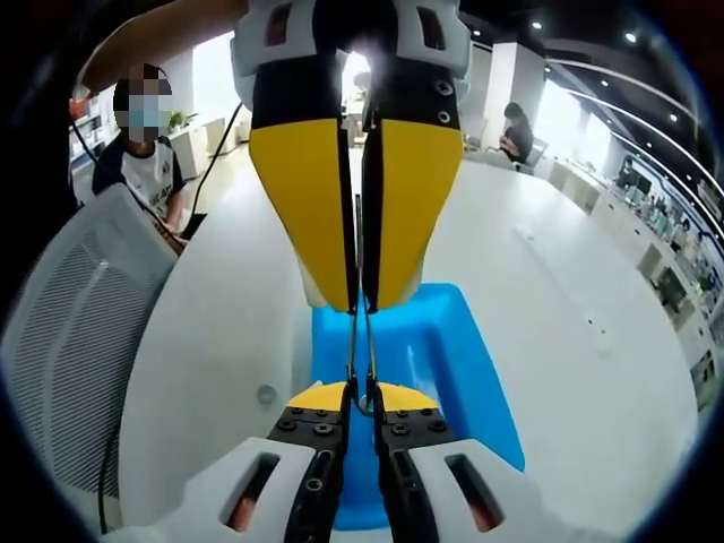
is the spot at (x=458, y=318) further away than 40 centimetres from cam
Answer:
No.
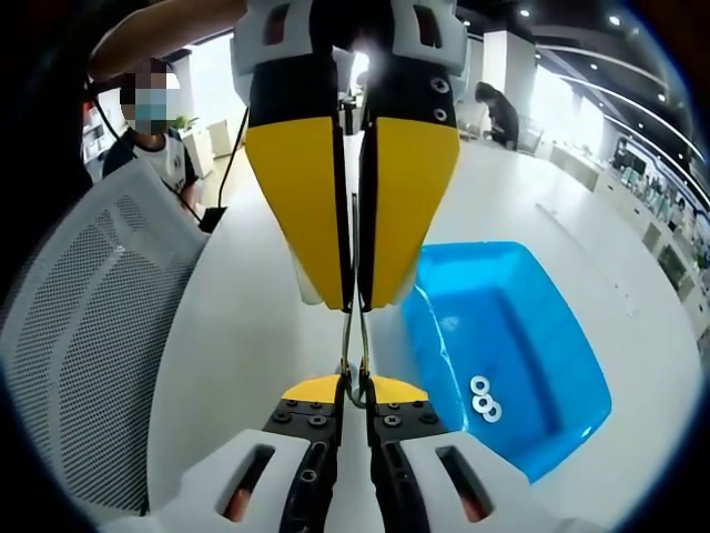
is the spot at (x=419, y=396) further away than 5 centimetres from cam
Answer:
Yes.
